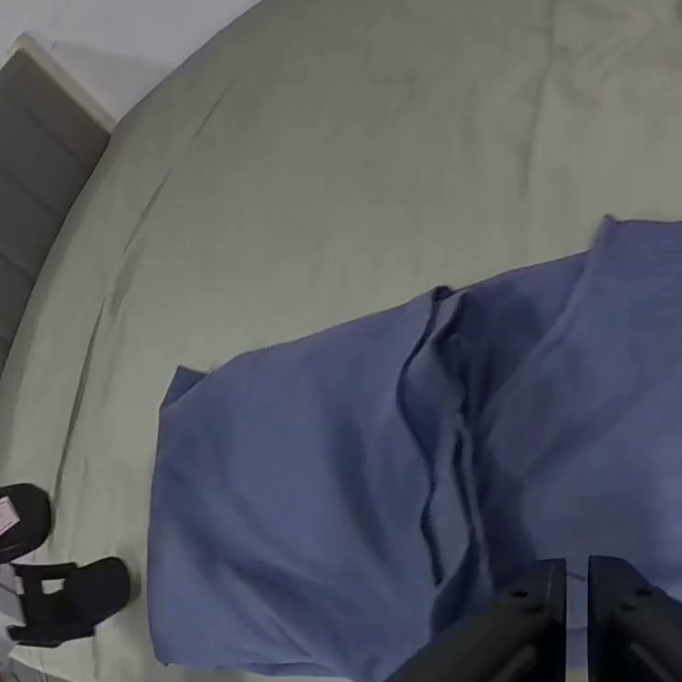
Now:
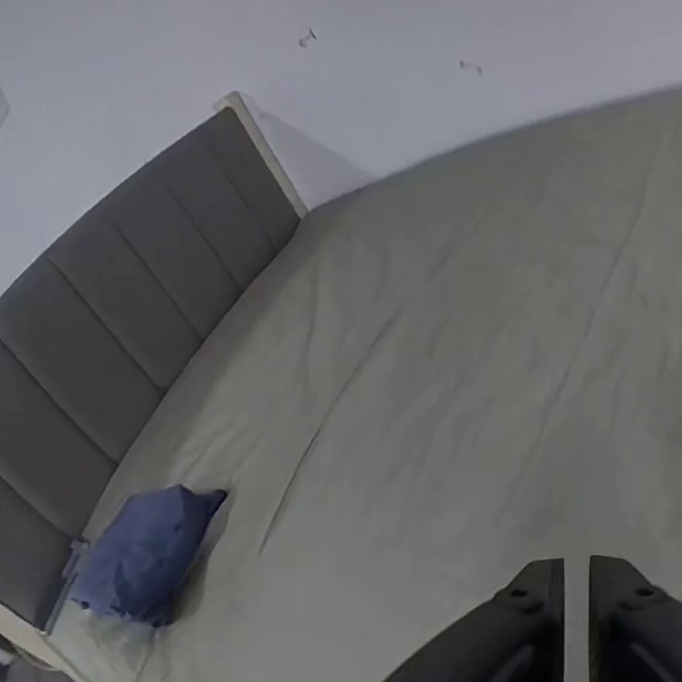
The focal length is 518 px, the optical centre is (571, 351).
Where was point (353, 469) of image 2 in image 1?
[128, 328]
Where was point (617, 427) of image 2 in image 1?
[331, 195]
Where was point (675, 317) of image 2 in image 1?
[399, 79]
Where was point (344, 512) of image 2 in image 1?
[120, 370]
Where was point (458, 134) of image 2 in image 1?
[243, 1]
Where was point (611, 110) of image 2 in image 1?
out of view
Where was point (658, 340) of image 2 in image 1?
[380, 104]
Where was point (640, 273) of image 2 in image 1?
[375, 55]
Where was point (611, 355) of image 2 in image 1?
[335, 133]
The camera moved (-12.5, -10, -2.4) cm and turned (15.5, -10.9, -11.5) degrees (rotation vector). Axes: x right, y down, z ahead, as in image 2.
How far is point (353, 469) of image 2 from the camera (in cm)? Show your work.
Same point in image 1: (128, 328)
Lens distortion: too large to triangulate
Depth ~ 46.7 cm
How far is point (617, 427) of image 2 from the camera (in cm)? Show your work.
Same point in image 1: (331, 195)
Lens distortion: too large to triangulate
Depth ~ 40.7 cm
